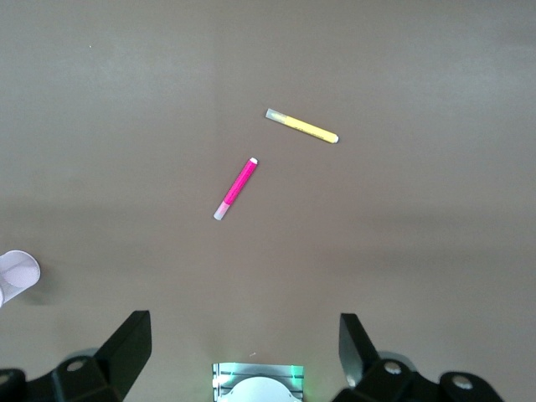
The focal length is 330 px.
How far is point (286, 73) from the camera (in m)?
0.551
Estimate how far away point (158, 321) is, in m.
0.673
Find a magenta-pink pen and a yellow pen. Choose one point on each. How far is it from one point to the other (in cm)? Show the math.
Magenta-pink pen: pixel (252, 163), depth ≈ 58.3 cm
Yellow pen: pixel (272, 115), depth ≈ 56.0 cm
Difference in the image plane ≈ 8.9 cm
Depth difference = 58.3 - 56.0 = 2.3 cm
Total distance = sqrt(difference in the image plane^2 + depth difference^2) = sqrt(8.9^2 + 2.3^2) = 9.2 cm
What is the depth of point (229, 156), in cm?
58.8
